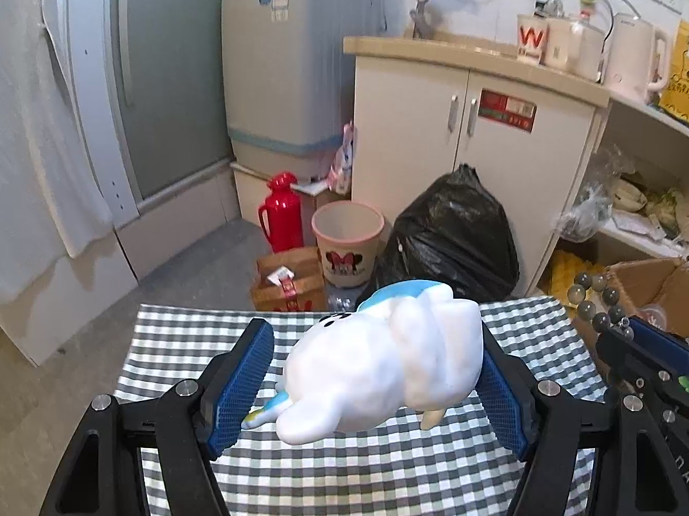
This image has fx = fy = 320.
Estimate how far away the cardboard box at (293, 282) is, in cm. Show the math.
Real size ≈ 18.7 cm
Opposite edges: (251, 289), (323, 278)
Size in pixels = √((323 - 251)² + (289 - 278)²) = 73 px
Distance from the camera = focal length × real size / size in pixels = 320 × 18.7 / 73 = 82.0 cm
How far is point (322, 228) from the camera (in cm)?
105.4
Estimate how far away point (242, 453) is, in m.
0.233
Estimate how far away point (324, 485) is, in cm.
21.7
